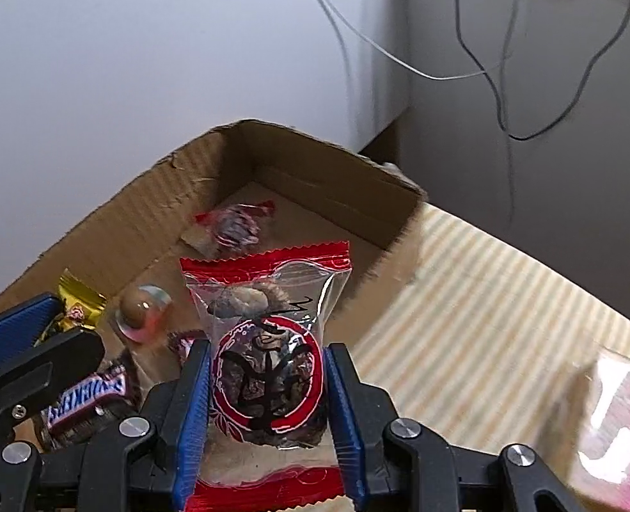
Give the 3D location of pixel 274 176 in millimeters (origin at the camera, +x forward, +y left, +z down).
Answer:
(298, 31, -61)

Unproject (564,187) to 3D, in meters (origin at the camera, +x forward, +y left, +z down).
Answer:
(0.489, -0.369, -0.097)

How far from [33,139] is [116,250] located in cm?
10.0

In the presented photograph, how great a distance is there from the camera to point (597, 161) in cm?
42.5

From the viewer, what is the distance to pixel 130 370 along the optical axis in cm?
19.7

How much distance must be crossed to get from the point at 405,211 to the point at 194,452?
172 mm

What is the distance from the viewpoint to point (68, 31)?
7.55 inches

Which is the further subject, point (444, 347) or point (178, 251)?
point (178, 251)

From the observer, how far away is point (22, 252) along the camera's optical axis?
0.235 meters

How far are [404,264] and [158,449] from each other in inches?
6.35

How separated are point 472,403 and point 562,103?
427mm

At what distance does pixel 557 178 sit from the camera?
19.29 inches

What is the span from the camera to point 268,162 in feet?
0.956

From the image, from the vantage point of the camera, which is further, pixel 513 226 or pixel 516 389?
pixel 513 226

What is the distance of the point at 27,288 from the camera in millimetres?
207

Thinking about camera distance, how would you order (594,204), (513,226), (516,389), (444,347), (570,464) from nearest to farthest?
(570,464) → (516,389) → (444,347) → (594,204) → (513,226)

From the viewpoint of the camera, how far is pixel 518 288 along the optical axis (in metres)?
0.225

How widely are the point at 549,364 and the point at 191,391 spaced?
7.73 inches

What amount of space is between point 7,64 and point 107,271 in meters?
0.161

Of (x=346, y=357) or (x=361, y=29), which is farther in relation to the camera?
(x=361, y=29)

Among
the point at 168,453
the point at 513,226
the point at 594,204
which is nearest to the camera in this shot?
the point at 168,453

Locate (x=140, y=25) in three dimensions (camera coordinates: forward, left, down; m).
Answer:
(0.232, 0.122, -0.170)

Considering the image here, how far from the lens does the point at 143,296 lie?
239mm
